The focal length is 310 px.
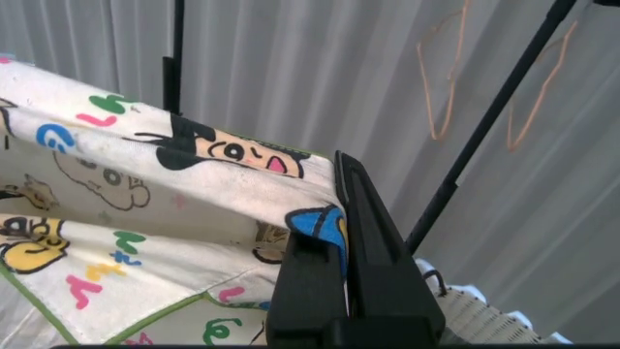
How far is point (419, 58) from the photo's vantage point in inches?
41.15

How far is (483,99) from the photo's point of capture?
3.337ft

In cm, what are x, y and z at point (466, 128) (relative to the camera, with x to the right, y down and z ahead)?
(55.1, -16.1, 107.8)

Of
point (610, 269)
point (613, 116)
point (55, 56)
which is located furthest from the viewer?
point (55, 56)

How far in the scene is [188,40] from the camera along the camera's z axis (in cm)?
136.6

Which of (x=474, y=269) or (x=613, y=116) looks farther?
(x=474, y=269)

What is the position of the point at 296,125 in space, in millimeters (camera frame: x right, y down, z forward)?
(-49, -215, 1363)

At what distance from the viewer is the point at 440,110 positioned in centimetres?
110.0

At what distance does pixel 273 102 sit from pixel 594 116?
3.656 feet

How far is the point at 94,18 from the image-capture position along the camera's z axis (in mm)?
1466

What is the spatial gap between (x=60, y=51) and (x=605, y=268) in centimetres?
261.8

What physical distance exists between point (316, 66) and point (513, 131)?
0.74 meters

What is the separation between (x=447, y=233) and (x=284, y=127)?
83.9 cm

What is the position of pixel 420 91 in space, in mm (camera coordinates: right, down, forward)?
(401, -296, 1105)

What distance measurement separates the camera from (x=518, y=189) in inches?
44.02

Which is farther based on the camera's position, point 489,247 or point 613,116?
point 489,247

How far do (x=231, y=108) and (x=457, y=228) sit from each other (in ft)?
3.71

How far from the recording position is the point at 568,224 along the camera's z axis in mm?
1099

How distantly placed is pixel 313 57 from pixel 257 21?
0.27 m

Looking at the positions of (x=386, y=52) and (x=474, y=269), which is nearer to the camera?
(x=386, y=52)

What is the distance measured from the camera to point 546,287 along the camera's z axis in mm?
1240

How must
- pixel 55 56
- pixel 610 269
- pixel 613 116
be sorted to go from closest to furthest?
pixel 613 116 → pixel 610 269 → pixel 55 56

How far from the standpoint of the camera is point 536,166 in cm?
106.0
